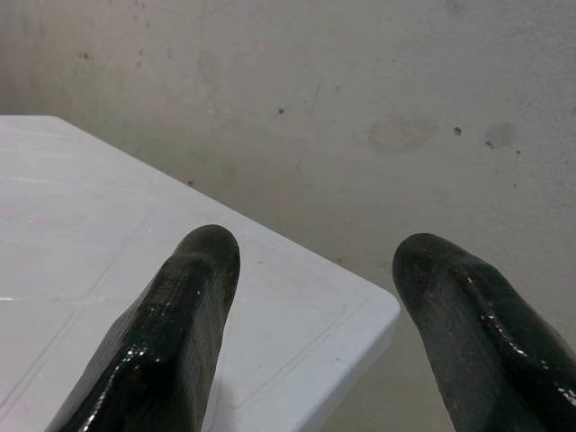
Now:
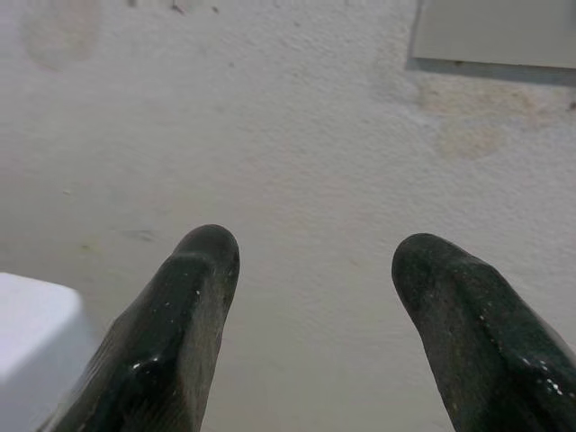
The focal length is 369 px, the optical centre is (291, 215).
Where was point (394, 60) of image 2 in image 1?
out of view
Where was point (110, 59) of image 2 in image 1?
[425, 158]
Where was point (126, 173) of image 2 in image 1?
[399, 225]
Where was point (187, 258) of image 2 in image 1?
on the gripper
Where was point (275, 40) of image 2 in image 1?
[556, 181]
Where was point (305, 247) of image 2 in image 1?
hidden
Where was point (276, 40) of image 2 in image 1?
[556, 181]
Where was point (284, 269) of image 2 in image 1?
hidden
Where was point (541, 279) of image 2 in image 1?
out of view
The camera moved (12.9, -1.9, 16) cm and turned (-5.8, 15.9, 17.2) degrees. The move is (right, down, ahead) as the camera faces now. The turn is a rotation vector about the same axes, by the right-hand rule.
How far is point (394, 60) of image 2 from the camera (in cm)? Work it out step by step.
Match in image 1: out of view, so can't triangulate
Estimated depth ≈ 20.9 cm
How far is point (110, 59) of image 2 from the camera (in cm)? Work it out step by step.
Match in image 1: (425, 158)
Lens distortion: small
Without the rotation = (425, 158) rotated by (5.8, -15.9, -17.2) degrees = (293, 102)
Disparity in x = 293 - 110 = 183 px
Pixels from centre = 293 - 291 = 2 px
Depth = (focal length * move right - pixels from centre * move ahead) / disparity = (369 * 12.9 - 2 * 16) / 183 = (4760.1 - 32) / 183 = 4728.1 / 183 = 25.8 cm
